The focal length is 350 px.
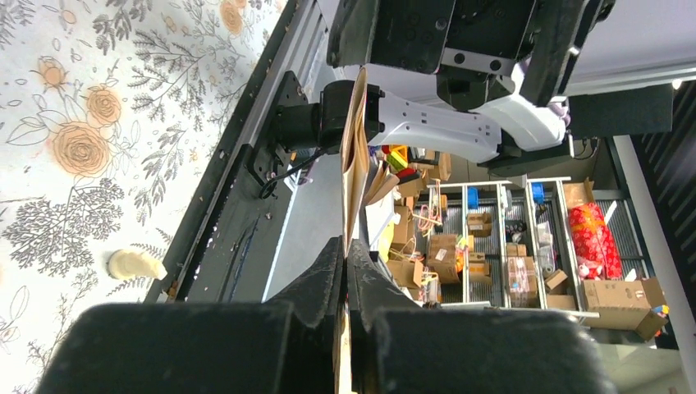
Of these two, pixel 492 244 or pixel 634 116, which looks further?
pixel 492 244

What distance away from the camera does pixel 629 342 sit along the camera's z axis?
10.502ft

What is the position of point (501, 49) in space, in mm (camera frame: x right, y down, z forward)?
(87, -86, 200)

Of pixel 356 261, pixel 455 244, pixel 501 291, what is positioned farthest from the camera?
pixel 455 244

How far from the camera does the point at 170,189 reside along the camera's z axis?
33.5cm

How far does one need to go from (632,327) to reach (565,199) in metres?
1.383

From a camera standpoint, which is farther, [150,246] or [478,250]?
[478,250]

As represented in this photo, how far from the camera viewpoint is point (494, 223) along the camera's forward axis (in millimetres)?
4108

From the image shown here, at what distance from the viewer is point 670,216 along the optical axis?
136.52 inches

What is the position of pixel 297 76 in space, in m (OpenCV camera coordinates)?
(-0.086, -0.205, 0.582)

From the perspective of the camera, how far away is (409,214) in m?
3.730

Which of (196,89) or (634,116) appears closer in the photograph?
(196,89)

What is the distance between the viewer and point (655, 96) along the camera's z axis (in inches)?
30.94

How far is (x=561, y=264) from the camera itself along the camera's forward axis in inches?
138.20

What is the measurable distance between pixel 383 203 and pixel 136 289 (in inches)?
27.67

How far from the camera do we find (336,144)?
1.475 feet

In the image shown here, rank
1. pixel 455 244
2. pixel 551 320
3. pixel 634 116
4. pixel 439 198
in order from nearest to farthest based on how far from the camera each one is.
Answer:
pixel 551 320
pixel 634 116
pixel 455 244
pixel 439 198

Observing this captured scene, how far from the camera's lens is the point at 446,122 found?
0.481 meters

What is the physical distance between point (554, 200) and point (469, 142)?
13.419ft

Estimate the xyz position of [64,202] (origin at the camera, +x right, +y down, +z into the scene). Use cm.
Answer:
(-20.4, 0.1, 24.9)

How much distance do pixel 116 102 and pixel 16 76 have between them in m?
0.066

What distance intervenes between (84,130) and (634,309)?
12.853ft

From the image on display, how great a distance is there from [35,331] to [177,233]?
13.1cm
